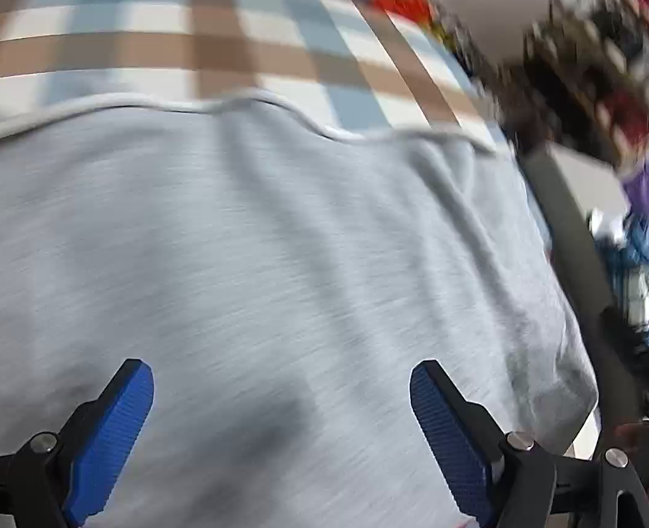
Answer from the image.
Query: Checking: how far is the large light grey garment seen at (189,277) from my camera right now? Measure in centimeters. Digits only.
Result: 19.1
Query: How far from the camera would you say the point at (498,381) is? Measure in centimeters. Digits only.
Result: 25.3
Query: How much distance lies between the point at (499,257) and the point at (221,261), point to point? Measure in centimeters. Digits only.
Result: 23.7
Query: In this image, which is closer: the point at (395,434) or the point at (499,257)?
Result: point at (395,434)
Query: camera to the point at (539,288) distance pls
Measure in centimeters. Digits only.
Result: 31.5
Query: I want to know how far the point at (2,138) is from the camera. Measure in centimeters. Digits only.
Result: 16.3
